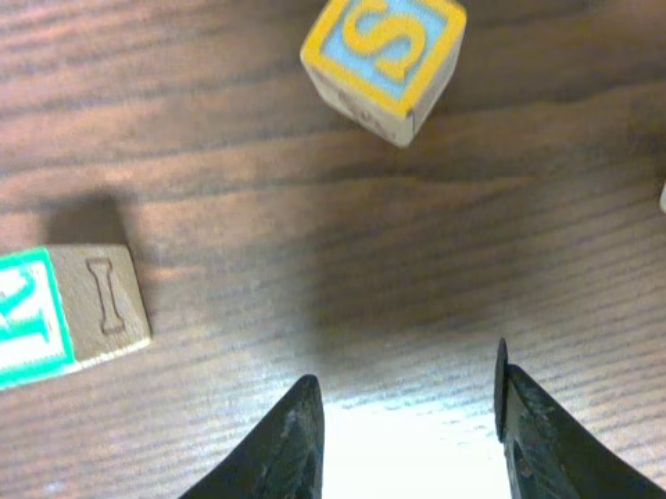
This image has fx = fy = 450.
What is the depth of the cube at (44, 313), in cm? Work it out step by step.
Real size: about 3.0 cm
Edge pixels: (29, 251), (59, 375)
Size in pixels = sqrt((59 - 29)^2 + (375 - 251)^2) = 128 px
Depth = focal length * real size / size in pixels = 450 * 3.0 / 128 = 10.5 cm
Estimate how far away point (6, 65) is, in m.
0.137
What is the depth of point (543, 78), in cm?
13.4
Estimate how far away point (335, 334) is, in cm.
13.4
